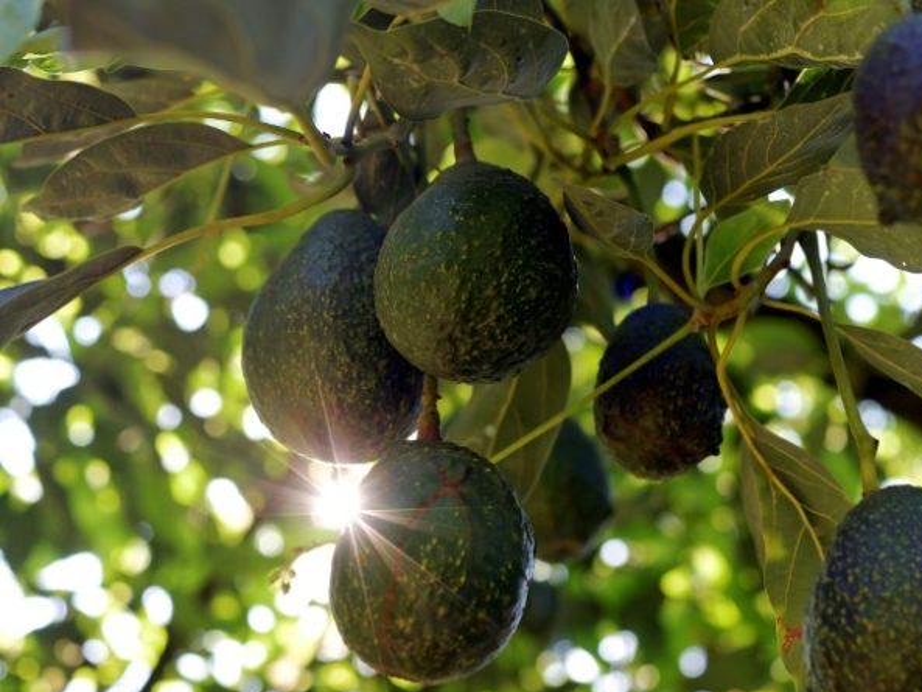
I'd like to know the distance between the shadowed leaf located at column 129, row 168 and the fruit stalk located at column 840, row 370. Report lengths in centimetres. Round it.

~31 centimetres.

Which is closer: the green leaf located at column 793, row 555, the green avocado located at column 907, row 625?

The green avocado.

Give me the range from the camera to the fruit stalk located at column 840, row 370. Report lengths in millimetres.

~773 millimetres.

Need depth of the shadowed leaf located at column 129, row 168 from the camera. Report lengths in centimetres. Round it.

~86 centimetres.

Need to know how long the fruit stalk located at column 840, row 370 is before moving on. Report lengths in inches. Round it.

~4 inches.

